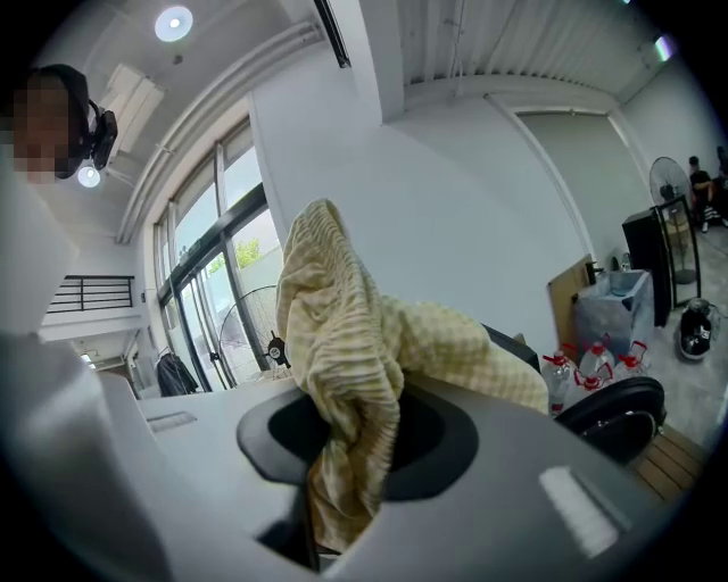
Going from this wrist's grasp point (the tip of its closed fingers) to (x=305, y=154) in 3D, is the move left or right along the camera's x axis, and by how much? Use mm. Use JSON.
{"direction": "left", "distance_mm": 451}

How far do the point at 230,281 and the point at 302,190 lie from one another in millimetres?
1401

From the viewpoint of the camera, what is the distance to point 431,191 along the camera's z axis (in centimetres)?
105.3

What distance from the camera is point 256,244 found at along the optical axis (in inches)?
69.93

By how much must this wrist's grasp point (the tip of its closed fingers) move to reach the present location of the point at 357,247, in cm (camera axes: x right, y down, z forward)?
(0.1, -30.9, 105.5)

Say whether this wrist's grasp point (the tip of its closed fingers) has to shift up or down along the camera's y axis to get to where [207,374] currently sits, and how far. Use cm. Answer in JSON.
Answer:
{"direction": "down", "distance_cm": 137.8}

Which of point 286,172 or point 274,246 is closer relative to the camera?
point 286,172

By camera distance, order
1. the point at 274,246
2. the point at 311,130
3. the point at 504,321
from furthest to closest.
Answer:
1. the point at 274,246
2. the point at 311,130
3. the point at 504,321

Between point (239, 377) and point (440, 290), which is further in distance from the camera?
point (239, 377)

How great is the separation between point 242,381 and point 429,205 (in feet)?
9.345

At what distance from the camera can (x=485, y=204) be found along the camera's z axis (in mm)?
977

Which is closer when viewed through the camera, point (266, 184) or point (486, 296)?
point (486, 296)

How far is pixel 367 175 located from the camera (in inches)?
44.83

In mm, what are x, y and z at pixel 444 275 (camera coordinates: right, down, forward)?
(555, -57, 1048)

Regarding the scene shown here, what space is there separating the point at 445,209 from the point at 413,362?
4.027 feet

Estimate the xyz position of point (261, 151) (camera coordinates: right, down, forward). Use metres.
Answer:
(-0.990, -1.350, 1.350)

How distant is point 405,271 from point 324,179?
935mm

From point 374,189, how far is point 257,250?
1440 millimetres

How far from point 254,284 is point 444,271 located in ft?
6.167

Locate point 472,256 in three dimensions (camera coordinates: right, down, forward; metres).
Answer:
(0.751, -0.186, 1.006)

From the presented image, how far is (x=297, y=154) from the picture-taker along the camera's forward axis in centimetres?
125.9

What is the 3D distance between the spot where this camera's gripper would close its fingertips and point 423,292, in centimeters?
106.0

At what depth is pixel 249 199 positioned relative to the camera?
65.73 inches

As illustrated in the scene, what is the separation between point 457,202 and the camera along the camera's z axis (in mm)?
1018

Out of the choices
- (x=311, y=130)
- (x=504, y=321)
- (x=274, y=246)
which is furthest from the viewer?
(x=274, y=246)

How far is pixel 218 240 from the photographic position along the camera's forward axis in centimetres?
185.2

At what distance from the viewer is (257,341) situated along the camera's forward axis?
1.698m
